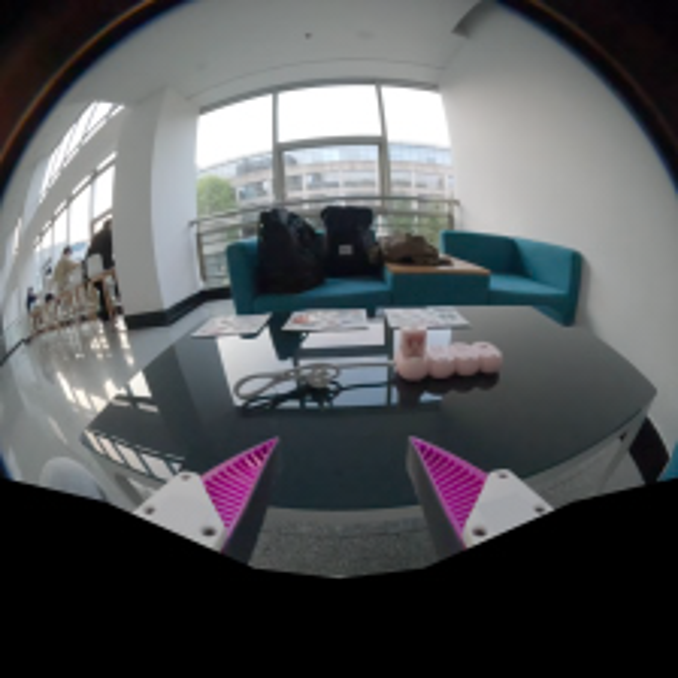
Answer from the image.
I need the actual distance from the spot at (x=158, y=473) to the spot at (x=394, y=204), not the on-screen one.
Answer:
Around 317 centimeters, point to point.
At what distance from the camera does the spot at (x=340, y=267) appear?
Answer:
I'd estimate 144 centimeters.
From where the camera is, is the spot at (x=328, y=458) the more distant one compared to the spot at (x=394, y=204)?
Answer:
Nope.
